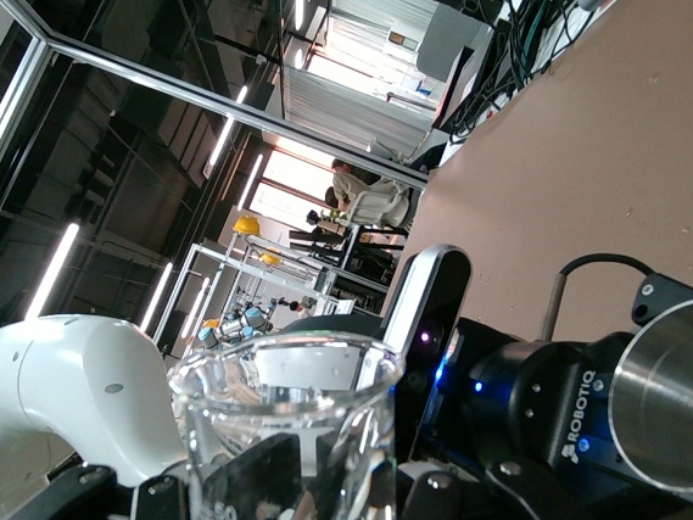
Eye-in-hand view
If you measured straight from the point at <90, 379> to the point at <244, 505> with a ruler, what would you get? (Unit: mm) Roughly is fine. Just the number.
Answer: 291
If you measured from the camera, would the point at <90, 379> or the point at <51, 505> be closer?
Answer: point at <51, 505>
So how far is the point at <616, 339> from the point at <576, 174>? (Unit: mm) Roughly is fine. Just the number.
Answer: 387
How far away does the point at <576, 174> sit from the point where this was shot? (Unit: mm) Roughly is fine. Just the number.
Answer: 506
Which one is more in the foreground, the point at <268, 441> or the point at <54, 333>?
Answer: point at <268, 441>
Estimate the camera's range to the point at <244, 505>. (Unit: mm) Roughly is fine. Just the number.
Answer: 93
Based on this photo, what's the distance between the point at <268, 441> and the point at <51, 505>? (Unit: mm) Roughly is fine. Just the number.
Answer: 44
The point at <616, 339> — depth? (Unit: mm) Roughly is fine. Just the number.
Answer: 169
